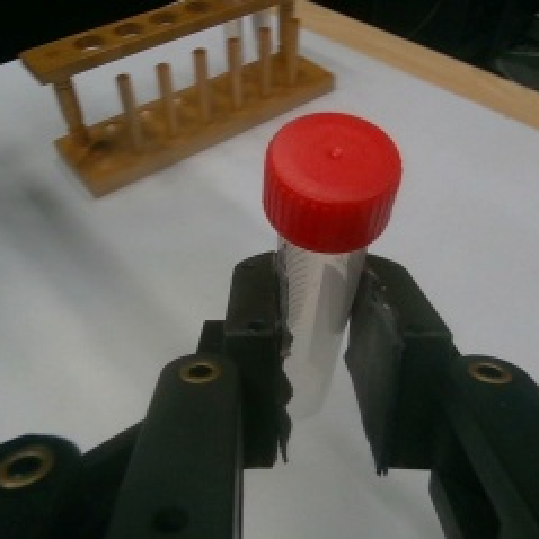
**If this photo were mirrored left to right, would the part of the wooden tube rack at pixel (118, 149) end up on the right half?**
yes

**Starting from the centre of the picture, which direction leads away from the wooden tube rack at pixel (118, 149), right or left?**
right

